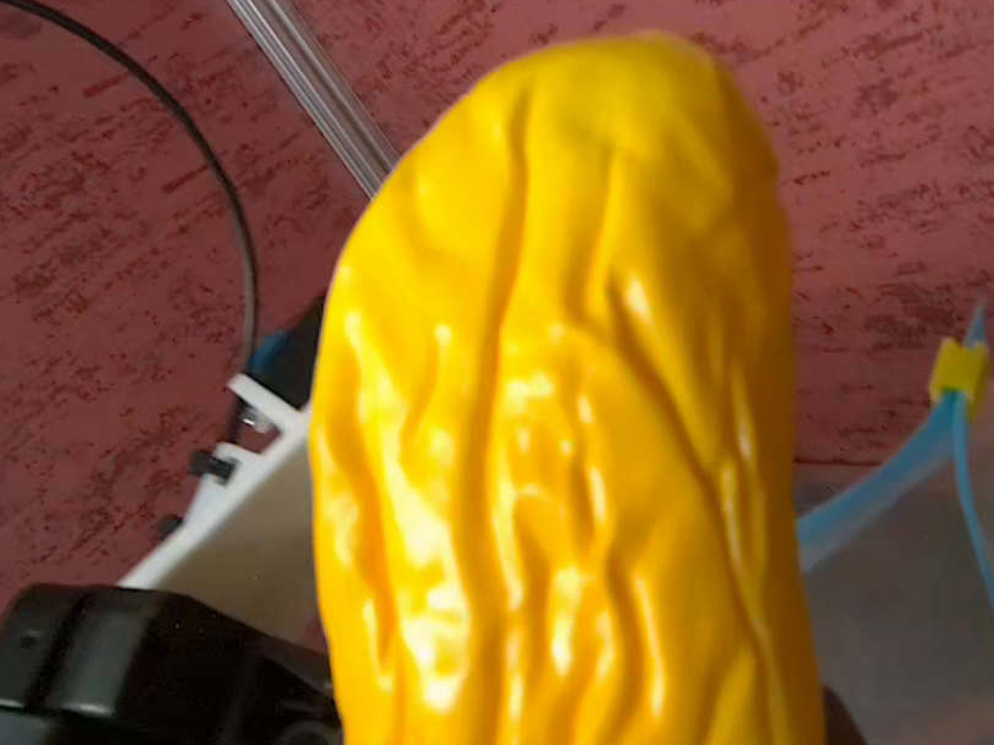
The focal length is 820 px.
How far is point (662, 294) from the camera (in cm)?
7.3
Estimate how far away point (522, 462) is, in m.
0.071
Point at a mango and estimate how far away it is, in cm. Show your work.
Position in the image: (559, 517)
Endpoints: (315, 561), (796, 527)
Size in the image = sqrt((796 - 315)**2 + (561 - 527)**2) = 482 px
Physical size ~ 4.4 cm
Depth = focal length * physical size / size in the image = 820 * 4.4 / 482 = 7.5 cm
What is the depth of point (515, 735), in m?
0.068
